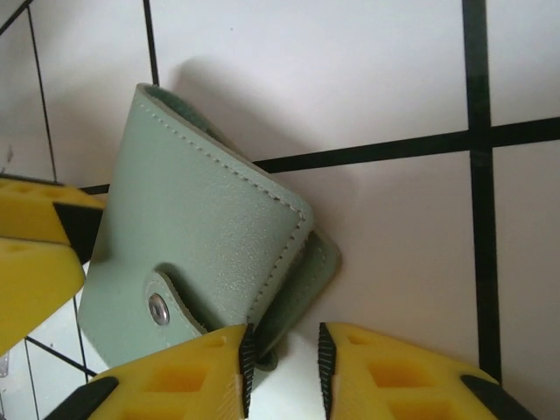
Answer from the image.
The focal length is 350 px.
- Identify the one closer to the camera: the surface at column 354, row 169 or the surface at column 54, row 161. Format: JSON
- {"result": "surface at column 354, row 169"}
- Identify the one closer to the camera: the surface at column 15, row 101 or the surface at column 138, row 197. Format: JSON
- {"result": "surface at column 138, row 197"}
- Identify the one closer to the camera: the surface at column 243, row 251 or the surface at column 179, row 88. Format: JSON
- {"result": "surface at column 243, row 251"}
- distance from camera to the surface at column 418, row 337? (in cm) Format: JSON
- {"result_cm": 7.8}
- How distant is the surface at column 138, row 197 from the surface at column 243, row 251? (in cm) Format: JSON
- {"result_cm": 4.1}
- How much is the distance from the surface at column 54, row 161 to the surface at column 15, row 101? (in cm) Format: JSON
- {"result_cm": 6.0}
